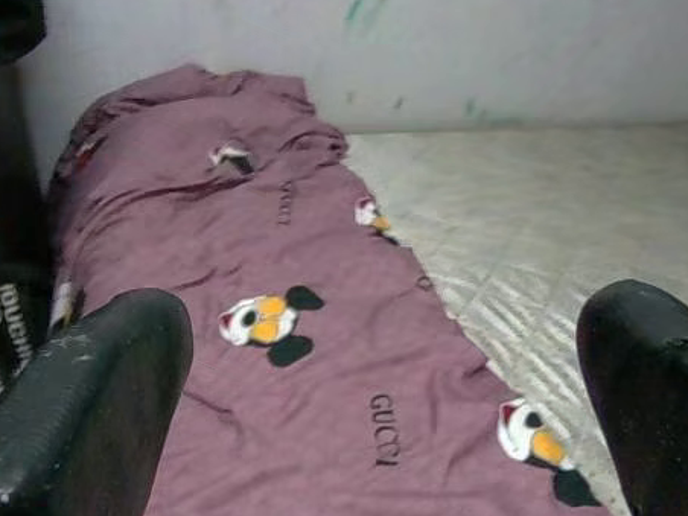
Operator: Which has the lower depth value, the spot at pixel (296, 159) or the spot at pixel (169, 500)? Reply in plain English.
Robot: Looks like the spot at pixel (169, 500).
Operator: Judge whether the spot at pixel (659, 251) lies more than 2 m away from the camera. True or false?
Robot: False
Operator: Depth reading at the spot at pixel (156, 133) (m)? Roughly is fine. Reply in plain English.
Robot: Close to 1.09 m.
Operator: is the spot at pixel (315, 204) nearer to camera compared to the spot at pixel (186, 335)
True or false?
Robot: False
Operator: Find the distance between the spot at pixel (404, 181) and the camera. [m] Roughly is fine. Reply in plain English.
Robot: Close to 1.19 m.
